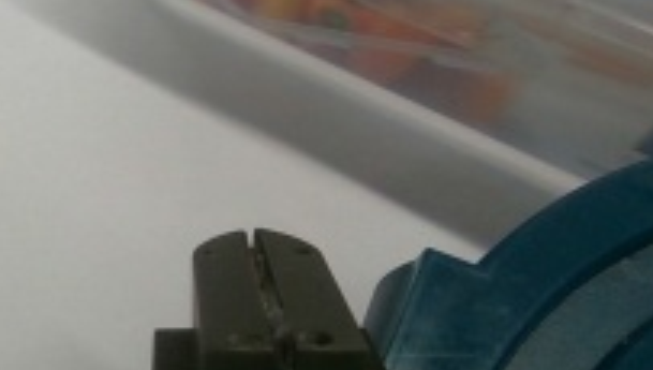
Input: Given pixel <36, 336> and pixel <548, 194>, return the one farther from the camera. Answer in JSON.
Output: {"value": "pixel <548, 194>"}
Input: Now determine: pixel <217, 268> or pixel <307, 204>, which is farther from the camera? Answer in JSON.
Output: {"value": "pixel <307, 204>"}
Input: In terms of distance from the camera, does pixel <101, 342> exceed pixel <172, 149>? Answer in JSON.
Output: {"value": false}
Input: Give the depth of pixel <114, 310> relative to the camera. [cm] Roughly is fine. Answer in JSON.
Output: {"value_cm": 16}
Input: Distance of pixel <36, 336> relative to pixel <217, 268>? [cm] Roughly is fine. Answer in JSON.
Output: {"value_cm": 8}
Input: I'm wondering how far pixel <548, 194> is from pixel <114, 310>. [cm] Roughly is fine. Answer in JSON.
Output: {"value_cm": 11}
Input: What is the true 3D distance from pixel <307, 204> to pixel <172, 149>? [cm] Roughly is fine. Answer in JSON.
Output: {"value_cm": 4}
